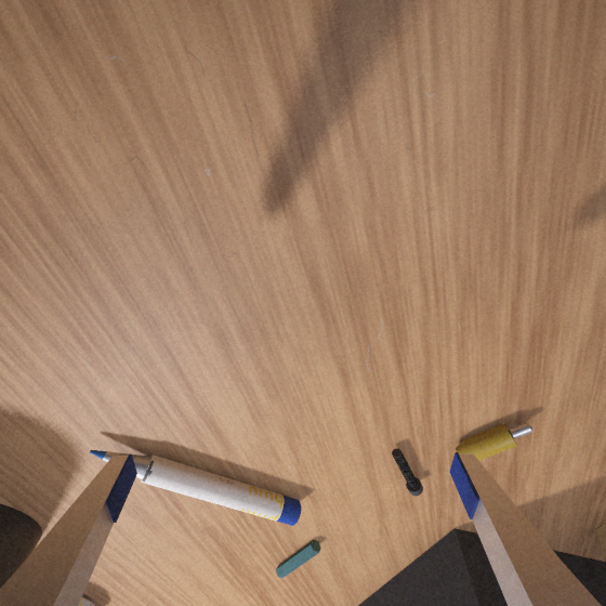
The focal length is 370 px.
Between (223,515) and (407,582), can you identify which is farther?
(407,582)

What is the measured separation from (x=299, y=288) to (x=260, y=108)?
0.069 meters

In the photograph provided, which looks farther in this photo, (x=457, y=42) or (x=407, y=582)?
(x=407, y=582)

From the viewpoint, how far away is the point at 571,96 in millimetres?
118

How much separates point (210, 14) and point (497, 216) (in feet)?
0.384

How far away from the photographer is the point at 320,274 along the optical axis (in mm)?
153

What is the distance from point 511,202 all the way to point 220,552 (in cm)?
31.3

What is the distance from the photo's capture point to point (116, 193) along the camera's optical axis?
0.443 ft

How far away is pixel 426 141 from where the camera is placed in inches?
4.92

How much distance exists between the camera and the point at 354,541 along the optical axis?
11.02 inches

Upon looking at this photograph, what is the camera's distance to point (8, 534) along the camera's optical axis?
246 mm

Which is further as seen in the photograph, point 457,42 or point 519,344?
point 519,344

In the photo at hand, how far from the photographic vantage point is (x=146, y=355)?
0.584ft

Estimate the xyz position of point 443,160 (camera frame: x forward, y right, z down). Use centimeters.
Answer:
(12.8, 4.9, -4.9)

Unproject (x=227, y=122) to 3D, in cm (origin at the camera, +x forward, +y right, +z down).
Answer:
(12.2, -2.5, -6.0)

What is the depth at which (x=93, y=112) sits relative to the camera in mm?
120

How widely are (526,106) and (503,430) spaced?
0.515 feet
